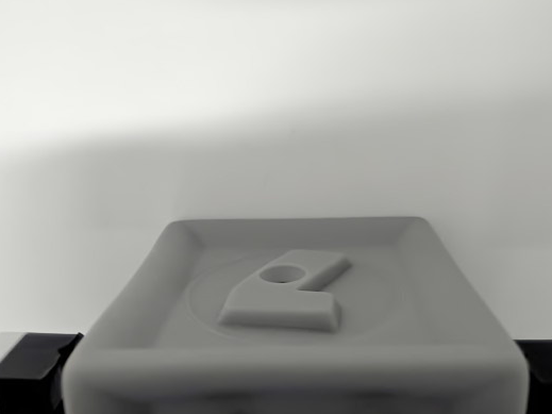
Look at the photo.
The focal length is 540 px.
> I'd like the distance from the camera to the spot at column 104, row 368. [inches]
2.7
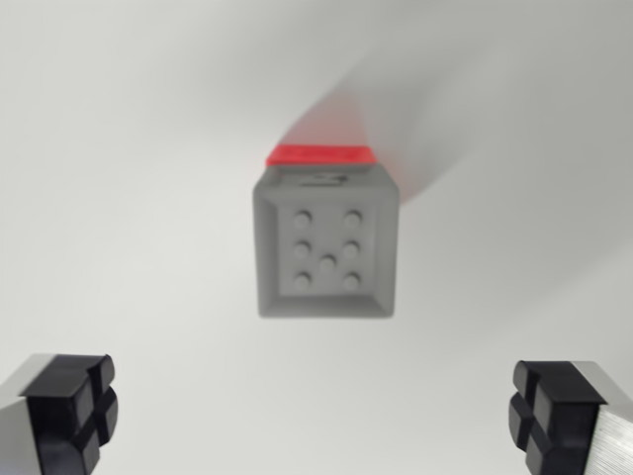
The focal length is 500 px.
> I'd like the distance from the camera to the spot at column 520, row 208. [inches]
11.8
